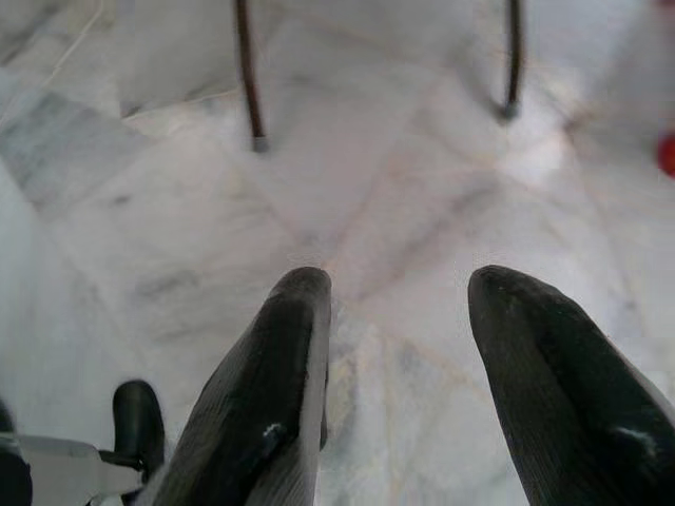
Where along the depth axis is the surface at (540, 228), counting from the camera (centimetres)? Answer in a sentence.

The range from the camera to the surface at (540, 228) is 68.3 centimeters.

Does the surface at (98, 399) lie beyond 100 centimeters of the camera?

no

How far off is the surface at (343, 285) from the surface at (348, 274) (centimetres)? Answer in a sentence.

The straight-line distance between the surface at (348, 274) and the surface at (343, 285) is 1.9 centimeters.

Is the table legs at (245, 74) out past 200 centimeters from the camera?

no

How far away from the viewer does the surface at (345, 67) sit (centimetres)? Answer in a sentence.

The range from the camera to the surface at (345, 67) is 77.6 centimeters.

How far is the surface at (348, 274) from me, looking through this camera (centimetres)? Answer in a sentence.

The camera is separated from the surface at (348, 274) by 67.8 centimeters.

